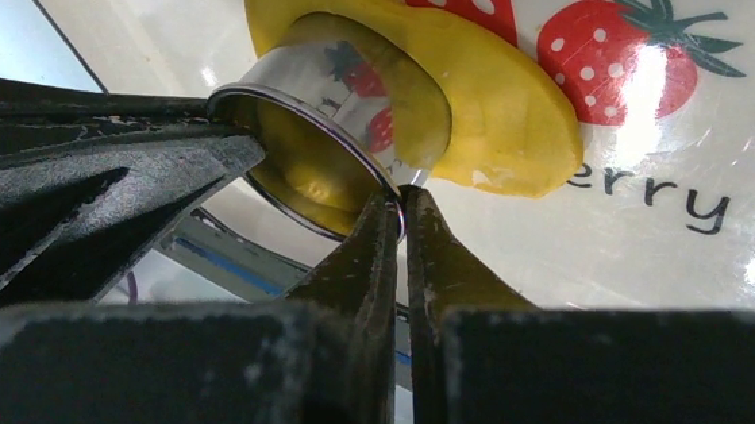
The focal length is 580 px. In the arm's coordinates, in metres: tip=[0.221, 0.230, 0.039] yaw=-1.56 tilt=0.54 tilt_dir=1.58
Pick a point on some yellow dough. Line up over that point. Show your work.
Yellow dough: pixel (513, 153)
Spot straight below the gripper: (434, 156)
Offset right in the image ≈ 0.020 m
Offset up in the image ≈ 0.009 m
Image right, in the arm's axes = (cos(yaw), sin(yaw)) = (cos(-1.56), sin(-1.56)) = (0.011, -1.000)
Image up, in the arm's axes = (-sin(yaw), cos(yaw)) = (1.000, 0.011)
Move = offset right · image right + offset up · image up = 0.020 · (0.011, -1.000) + 0.009 · (1.000, 0.011) = (0.009, -0.020) m
New position = tip + move = (0.221, 0.230) + (0.009, -0.020) = (0.230, 0.210) m
Distance to move = √(0.009² + (-0.020)²) = 0.022 m
Already lined up (within 0.02 m)? 0.022 ≥ 0.02, so no
